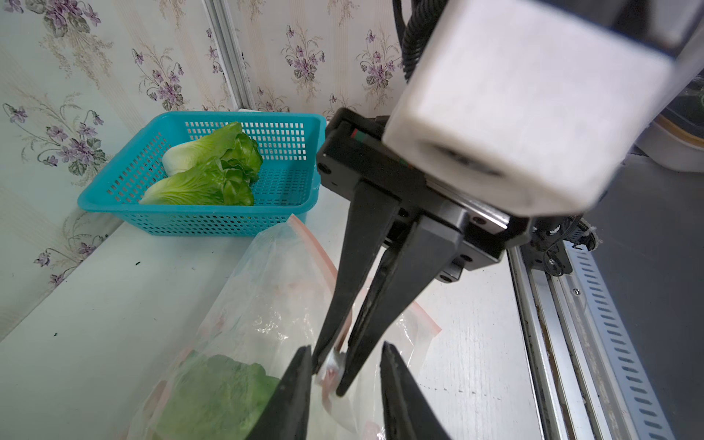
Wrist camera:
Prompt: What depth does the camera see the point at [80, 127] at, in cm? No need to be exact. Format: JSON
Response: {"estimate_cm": 42}

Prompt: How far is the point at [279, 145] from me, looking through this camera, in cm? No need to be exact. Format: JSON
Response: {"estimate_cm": 55}

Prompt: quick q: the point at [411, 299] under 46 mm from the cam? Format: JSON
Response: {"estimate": false}

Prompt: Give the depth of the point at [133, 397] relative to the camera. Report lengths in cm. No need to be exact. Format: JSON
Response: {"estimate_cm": 30}

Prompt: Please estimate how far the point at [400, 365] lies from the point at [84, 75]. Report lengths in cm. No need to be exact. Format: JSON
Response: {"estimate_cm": 63}

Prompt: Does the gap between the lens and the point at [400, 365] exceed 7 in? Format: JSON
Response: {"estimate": false}

